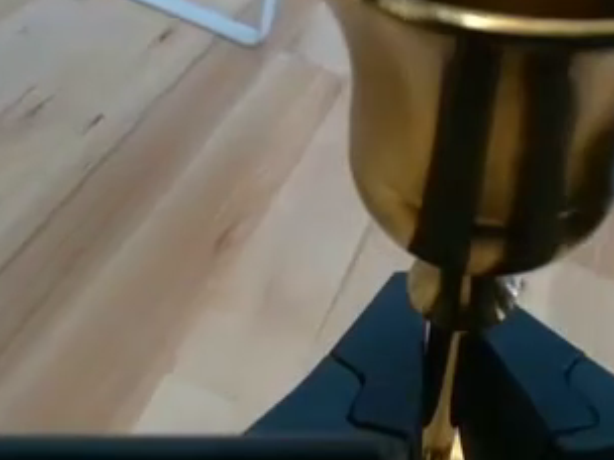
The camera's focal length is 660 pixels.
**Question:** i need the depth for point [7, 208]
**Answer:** Close to 28.4 centimeters.

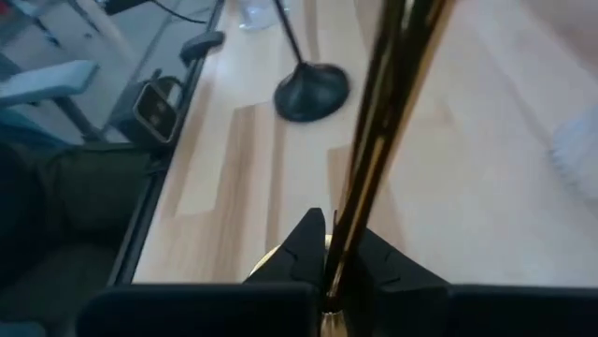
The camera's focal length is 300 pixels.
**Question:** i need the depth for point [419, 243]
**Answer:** Close to 16.6 centimeters.

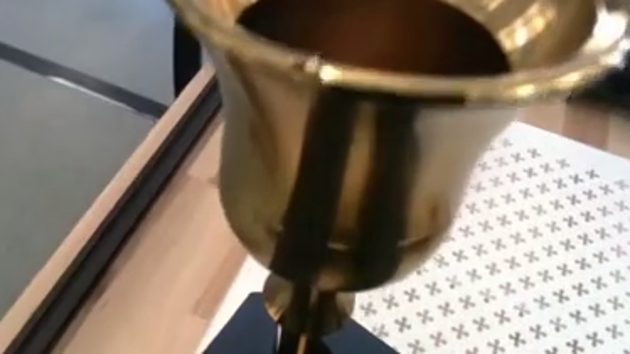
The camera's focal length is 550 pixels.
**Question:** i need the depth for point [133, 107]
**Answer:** Close to 170.4 centimeters.

